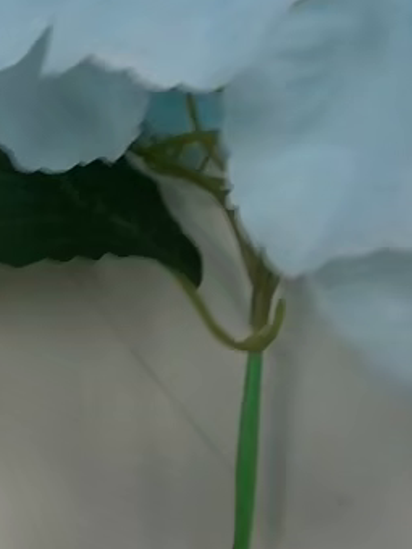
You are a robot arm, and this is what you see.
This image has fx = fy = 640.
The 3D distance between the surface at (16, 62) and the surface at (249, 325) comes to 97 mm.
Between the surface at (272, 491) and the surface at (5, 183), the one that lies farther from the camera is the surface at (272, 491).
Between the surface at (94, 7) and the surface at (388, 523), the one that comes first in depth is the surface at (94, 7).
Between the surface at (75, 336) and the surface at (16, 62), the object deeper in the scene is the surface at (75, 336).
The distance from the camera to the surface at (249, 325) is 163 mm.
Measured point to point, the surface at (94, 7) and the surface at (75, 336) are 92 mm apart.
